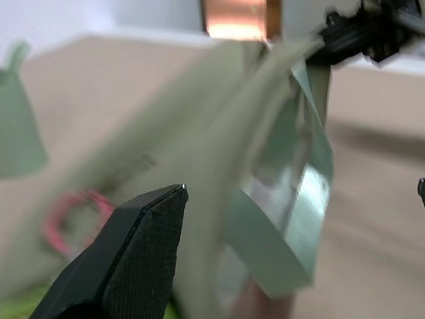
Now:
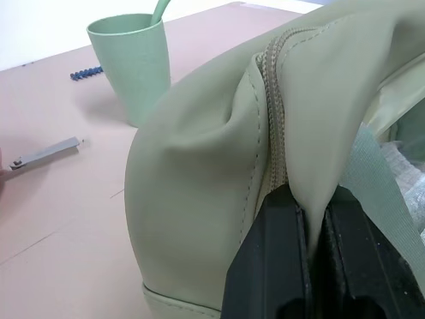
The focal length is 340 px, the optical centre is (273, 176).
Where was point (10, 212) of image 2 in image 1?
out of view
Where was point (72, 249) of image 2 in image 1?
out of view
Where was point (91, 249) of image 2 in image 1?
out of view
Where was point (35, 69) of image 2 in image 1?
out of view
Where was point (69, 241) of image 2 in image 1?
out of view
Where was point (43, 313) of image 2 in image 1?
out of view
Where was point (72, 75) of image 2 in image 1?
out of view
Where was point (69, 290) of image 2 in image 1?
out of view
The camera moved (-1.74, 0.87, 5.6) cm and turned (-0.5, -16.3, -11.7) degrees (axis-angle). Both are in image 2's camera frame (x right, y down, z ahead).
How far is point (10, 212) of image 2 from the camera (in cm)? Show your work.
In image 1: out of view, so can't triangulate
Depth by eye ≈ 28.2 cm
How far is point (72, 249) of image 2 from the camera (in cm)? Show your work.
In image 1: out of view, so can't triangulate
Depth by eye ≈ 25.0 cm
